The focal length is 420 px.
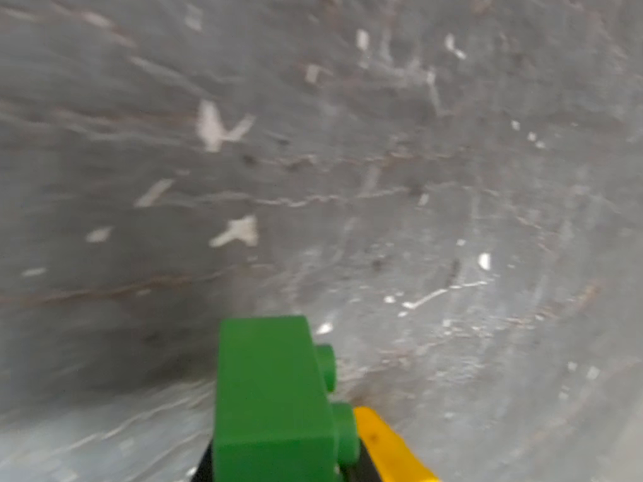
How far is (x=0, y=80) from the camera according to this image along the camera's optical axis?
0.204 ft

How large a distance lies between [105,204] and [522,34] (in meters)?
0.130

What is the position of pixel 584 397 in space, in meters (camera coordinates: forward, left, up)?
(0.329, -0.188, -0.104)

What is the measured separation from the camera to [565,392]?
0.298 m

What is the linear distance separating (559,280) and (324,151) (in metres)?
0.172

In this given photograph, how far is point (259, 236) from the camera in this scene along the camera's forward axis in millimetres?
104

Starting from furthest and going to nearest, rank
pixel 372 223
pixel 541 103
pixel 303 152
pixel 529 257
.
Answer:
1. pixel 529 257
2. pixel 541 103
3. pixel 372 223
4. pixel 303 152

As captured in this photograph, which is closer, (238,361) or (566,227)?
(238,361)

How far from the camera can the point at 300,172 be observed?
104 millimetres

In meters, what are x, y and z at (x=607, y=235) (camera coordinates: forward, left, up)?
(0.241, -0.153, 0.004)

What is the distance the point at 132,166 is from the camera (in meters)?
0.079

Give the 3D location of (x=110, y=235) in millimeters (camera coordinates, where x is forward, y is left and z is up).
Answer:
(82, 43, 1)

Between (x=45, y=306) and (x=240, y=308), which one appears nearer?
(x=45, y=306)

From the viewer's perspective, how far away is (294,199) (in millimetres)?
106

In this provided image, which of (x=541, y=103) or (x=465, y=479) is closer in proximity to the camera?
(x=541, y=103)

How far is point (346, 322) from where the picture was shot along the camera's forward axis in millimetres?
136

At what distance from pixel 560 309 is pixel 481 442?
0.079 metres

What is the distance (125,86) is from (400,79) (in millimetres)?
69

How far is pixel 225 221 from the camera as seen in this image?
0.316 feet

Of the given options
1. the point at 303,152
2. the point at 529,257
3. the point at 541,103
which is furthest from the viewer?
the point at 529,257

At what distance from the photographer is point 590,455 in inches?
16.22

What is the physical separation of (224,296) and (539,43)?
126mm

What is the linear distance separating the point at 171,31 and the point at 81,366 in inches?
2.64
